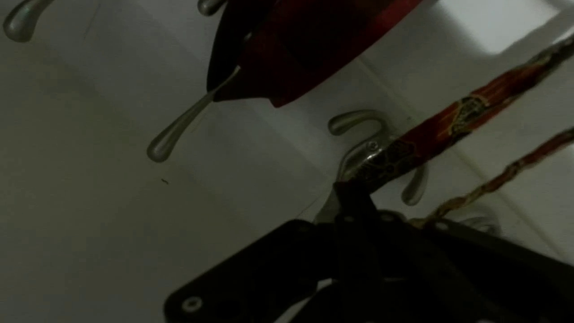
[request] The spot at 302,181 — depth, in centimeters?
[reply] The distance from the camera to the spot at 302,181 is 22.2 centimeters.
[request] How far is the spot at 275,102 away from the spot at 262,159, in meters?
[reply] Going straight from the spot at 275,102 to the spot at 262,159 covers 0.050 meters.
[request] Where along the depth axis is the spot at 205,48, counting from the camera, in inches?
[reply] The distance from the camera to the spot at 205,48 is 7.8 inches.
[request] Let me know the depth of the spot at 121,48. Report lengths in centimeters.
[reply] The camera is separated from the spot at 121,48 by 20.9 centimeters.
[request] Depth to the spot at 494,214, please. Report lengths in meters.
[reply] Looking through the camera, the spot at 494,214 is about 0.215 meters away.
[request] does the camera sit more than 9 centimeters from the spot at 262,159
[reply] Yes
